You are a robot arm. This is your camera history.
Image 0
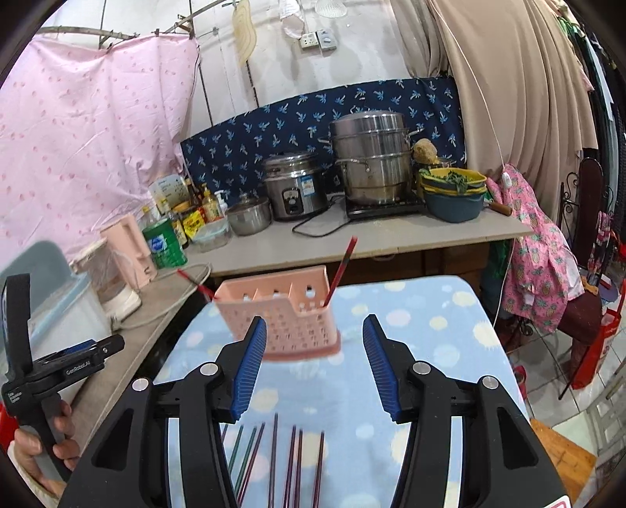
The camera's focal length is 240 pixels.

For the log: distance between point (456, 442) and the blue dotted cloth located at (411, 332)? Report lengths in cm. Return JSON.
{"result_cm": 22.0}
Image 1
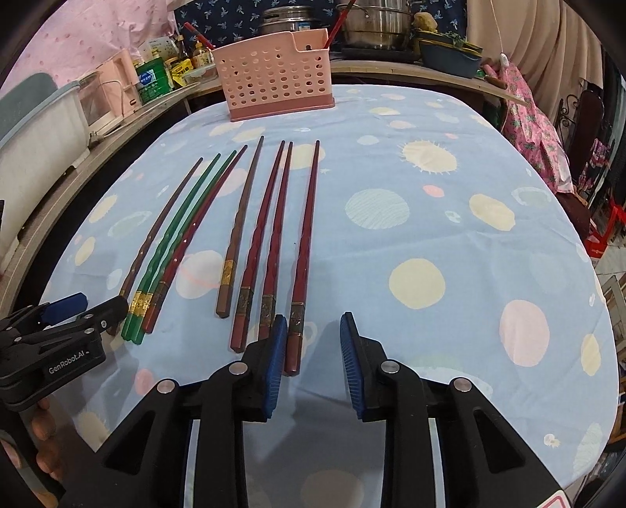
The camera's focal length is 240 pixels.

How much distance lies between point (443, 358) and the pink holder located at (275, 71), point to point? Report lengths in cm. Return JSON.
{"result_cm": 41.1}
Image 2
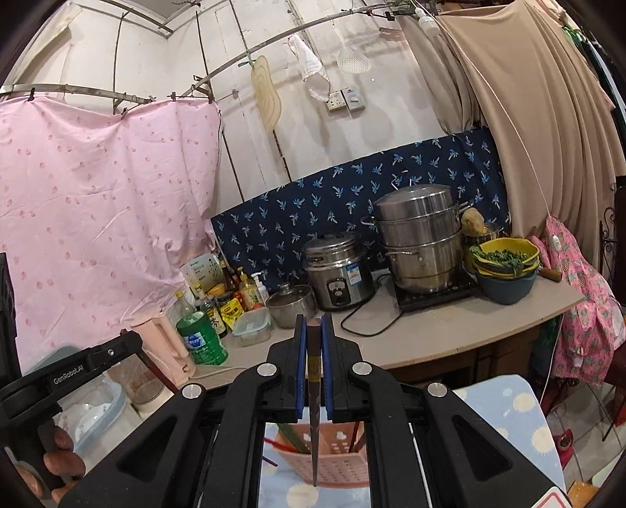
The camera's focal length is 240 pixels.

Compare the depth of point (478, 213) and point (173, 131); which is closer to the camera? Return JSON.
{"result": "point (478, 213)"}
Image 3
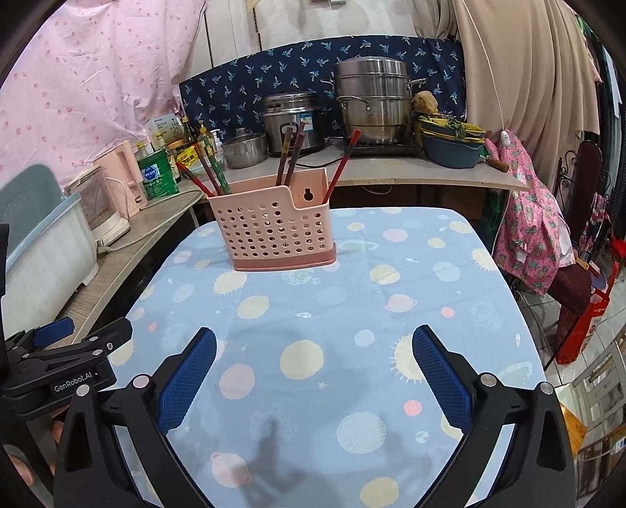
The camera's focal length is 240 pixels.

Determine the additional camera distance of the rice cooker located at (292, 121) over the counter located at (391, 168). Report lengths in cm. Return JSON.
{"result_cm": 12.7}
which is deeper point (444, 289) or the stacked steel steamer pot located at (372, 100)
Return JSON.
{"result": "stacked steel steamer pot located at (372, 100)"}
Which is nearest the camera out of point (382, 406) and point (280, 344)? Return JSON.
{"result": "point (382, 406)"}
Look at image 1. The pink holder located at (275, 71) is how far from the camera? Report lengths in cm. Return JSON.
{"result_cm": 28.6}
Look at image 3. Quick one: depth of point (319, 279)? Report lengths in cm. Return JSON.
{"result_cm": 37.6}
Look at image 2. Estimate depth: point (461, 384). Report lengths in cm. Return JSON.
{"result_cm": 72.7}
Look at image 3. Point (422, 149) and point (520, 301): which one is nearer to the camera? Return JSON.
{"result": "point (422, 149)"}
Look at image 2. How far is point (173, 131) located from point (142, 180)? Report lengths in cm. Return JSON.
{"result_cm": 27.7}
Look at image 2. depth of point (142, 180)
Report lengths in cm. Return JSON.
{"result_cm": 80.2}
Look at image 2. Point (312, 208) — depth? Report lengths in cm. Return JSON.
{"result_cm": 106.7}
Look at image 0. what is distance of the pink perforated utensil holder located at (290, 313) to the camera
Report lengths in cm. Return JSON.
{"result_cm": 35.5}
